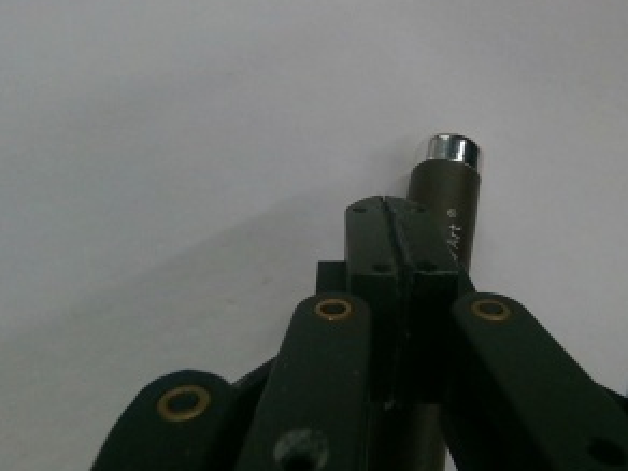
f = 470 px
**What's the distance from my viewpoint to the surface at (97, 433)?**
10.6 centimetres

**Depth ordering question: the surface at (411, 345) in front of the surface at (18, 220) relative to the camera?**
yes

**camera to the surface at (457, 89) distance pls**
16.2 centimetres

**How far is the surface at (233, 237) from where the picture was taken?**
12.9 centimetres

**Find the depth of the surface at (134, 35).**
15.0 centimetres

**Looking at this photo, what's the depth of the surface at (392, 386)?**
8.1 centimetres

